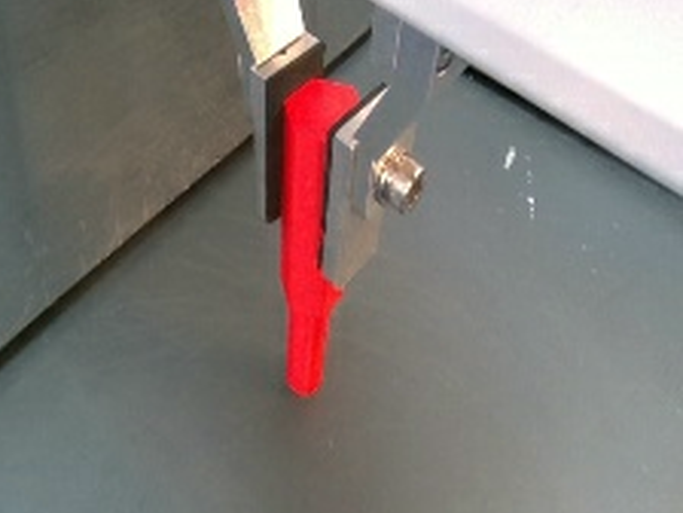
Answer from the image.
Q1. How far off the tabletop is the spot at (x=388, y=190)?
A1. 3.6 inches

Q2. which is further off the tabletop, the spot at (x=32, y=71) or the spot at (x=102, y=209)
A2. The spot at (x=32, y=71)

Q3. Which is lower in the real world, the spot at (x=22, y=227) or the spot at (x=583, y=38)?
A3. The spot at (x=22, y=227)

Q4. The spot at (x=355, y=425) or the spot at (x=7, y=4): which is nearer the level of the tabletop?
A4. The spot at (x=355, y=425)

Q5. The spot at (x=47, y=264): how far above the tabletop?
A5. 0.7 inches

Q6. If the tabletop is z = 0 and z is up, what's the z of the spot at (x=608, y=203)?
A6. 0.0 inches

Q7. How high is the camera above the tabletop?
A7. 6.8 inches

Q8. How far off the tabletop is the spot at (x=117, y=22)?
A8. 2.3 inches

